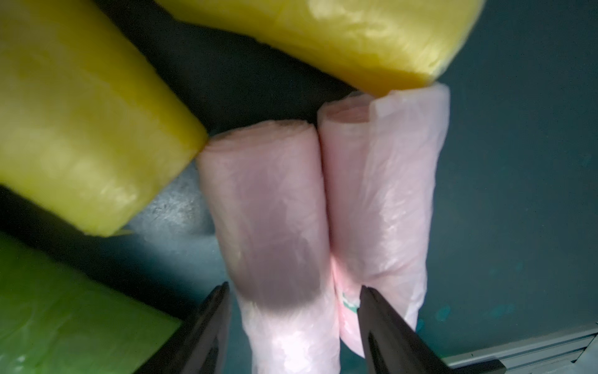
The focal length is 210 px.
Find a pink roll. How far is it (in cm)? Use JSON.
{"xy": [285, 308], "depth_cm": 8.7}
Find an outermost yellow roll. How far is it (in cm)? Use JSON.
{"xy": [100, 135], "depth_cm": 5.9}
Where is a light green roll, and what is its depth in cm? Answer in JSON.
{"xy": [73, 328], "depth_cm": 8.5}
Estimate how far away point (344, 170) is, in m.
0.08
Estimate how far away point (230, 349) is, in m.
0.15
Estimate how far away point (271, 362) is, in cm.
10.0
